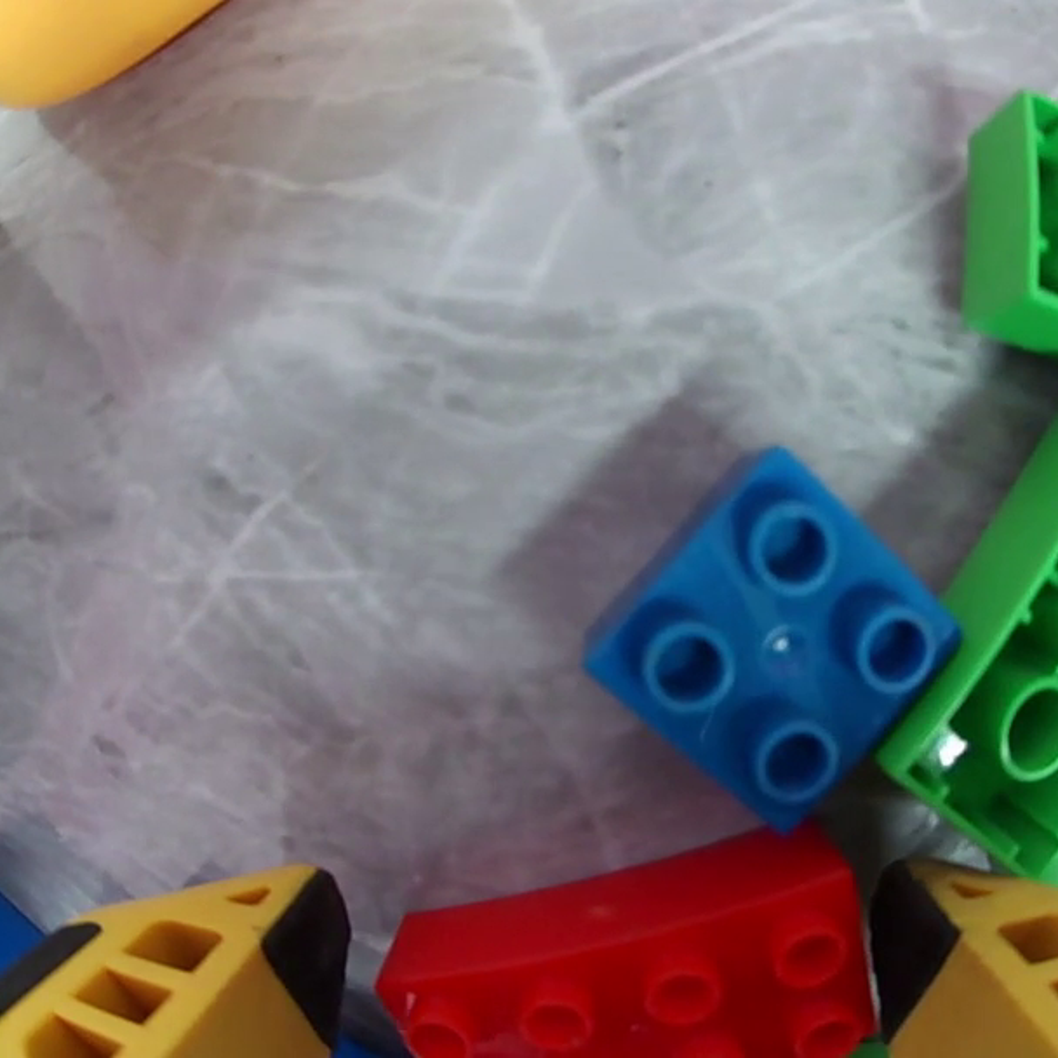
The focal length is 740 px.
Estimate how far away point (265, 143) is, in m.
0.09
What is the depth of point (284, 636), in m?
0.09
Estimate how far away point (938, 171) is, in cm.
9.1
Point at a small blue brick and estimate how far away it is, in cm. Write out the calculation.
Pixel: (775, 637)
Opposite edges: (680, 747), (869, 532)
Span in pixels = √((869 − 680)² + (747 − 532)²) = 286 px
Real span ≈ 3.1 cm
Depth = focal length × real span / span in pixels = 740 × 3.1 / 286 = 8.0 cm
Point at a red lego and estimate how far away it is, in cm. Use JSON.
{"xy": [723, 949], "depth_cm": 7.8}
